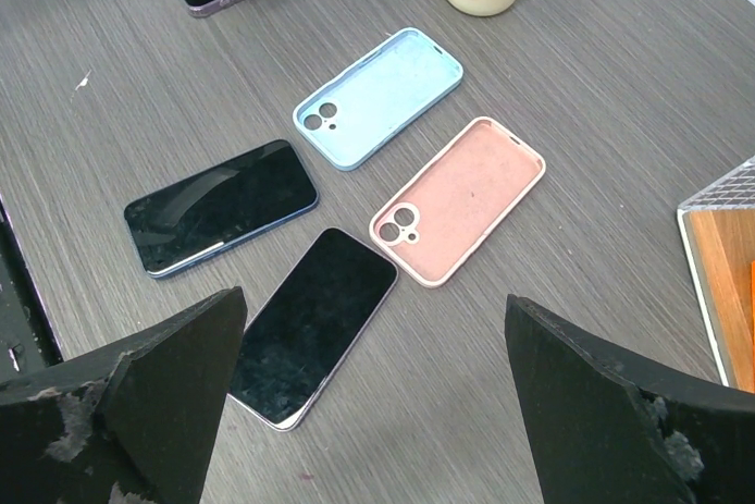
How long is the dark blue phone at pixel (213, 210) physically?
146mm

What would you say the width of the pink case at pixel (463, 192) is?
77mm

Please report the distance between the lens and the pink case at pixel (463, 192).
389mm

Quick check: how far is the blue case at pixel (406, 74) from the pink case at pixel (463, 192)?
128mm

